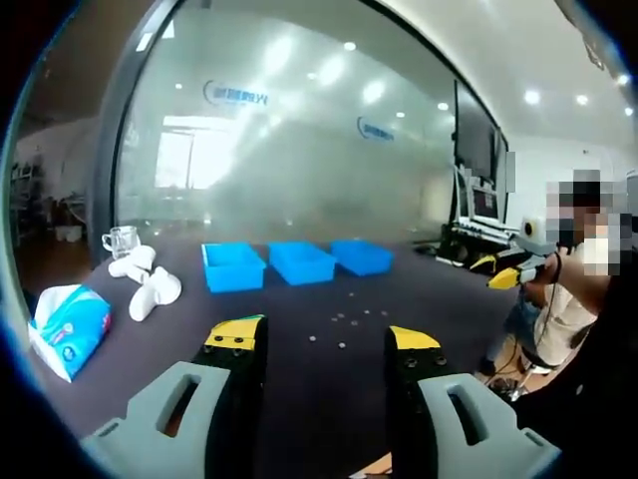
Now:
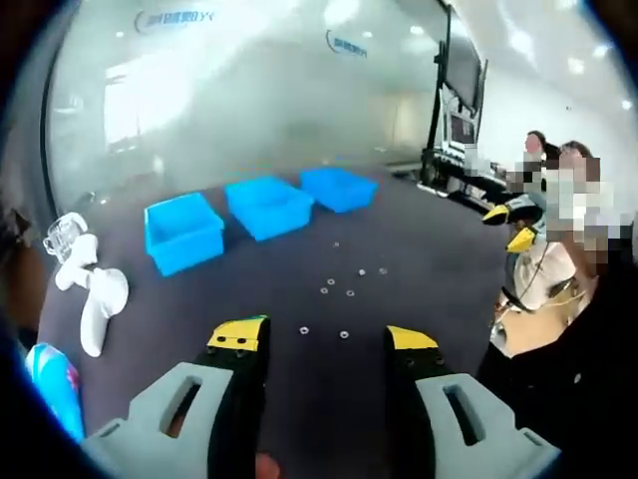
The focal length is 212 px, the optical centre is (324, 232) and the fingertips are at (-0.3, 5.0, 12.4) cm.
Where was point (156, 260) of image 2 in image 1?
[207, 279]
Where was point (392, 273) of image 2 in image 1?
[391, 315]
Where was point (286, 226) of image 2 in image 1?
[314, 278]
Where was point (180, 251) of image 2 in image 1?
[228, 277]
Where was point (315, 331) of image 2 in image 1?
[323, 344]
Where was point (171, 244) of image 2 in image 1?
[222, 270]
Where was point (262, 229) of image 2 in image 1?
[295, 277]
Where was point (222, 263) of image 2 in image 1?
[260, 295]
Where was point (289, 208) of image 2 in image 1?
[317, 263]
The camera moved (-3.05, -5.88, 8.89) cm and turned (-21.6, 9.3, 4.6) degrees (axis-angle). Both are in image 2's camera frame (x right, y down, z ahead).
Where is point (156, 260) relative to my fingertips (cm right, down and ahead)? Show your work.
Match in image 1: (207, 279)
Lens distortion: significant, but it mostly cancels in the depth
Corrected for the turn = (207, 279) rotated by (21.6, -9.3, -4.6) degrees = (162, 210)
Parallax in y = 210 - 260 = -50 px
Pixels from centre = 210 - 232 = -22 px
Depth = (focal length * move down - pixels from centre * move ahead) / parallax = (212 * (-5.88) - (-22) * 8.89) / (-50) = (-1246.56 - (-195.58)) / (-50) = -1050.98 / (-50) = 21.0 cm
Right of the camera: about -22.1 cm
Down from the camera: about 3.7 cm
Offset = (right, down, depth) - fingertips = (-22.1, 3.7, 21.0) - (-0.3, 5.0, 12.4) = (-21.8, -1.3, 8.6) cm
Would closing now pinch that exact spot? no
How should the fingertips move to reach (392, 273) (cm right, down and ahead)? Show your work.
Match in image 1: (391, 315)
Lens distortion: too large to triangulate
Estimated depth: about 29.7 cm
Right of the camera: about 9.9 cm
Down from the camera: about 6.1 cm
Offset = (right, down, depth) - fingertips = (9.9, 6.1, 29.7) - (-0.3, 5.0, 12.4) = (10.2, 1.1, 17.3) cm
Would closing now pinch that exact spot? no
